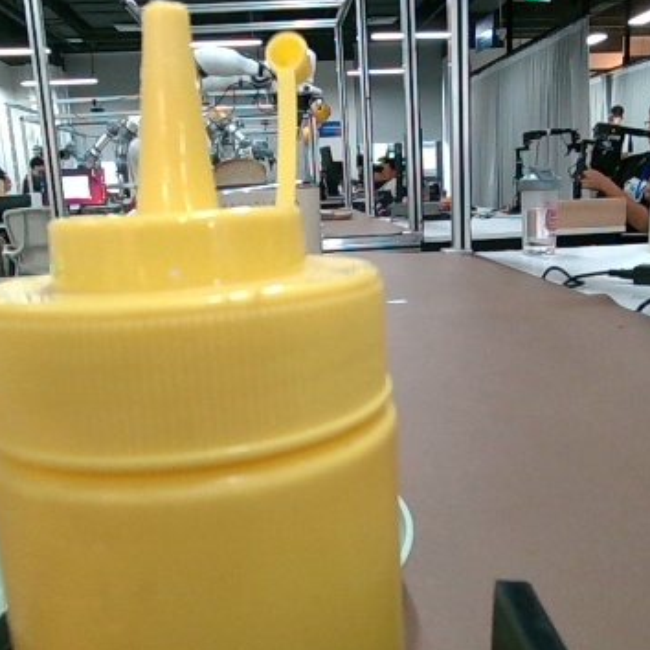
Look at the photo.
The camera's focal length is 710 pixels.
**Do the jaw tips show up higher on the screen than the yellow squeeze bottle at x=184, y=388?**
No.

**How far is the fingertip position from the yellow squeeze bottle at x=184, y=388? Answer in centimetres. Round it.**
Something like 9 cm.

